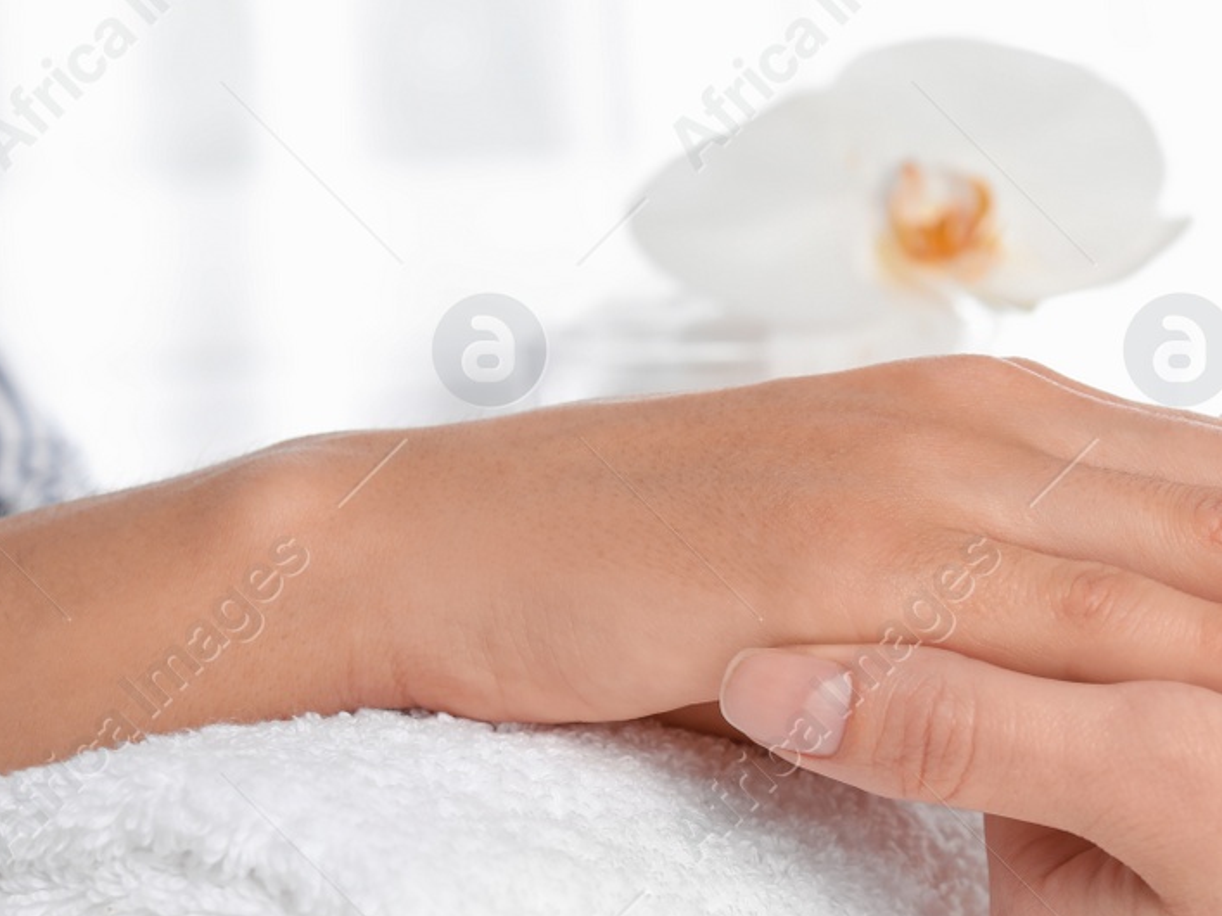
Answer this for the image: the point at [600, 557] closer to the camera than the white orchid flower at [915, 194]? Yes
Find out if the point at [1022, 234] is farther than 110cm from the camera No
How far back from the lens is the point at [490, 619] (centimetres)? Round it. About 35cm.
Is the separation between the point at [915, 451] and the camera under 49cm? Yes
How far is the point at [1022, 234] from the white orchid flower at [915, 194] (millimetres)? roughly 21mm
